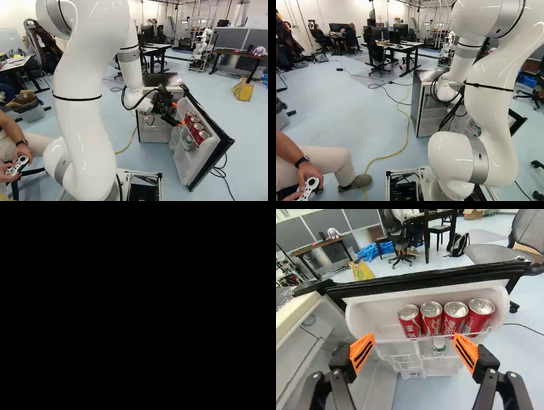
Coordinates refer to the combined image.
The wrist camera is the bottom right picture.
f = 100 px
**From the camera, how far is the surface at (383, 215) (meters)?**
1.66 m

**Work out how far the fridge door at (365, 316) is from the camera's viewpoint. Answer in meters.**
0.29 m

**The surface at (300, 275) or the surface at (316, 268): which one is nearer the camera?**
the surface at (300, 275)

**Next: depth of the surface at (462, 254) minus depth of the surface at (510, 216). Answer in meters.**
-2.20 m

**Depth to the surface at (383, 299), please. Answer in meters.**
0.25 m

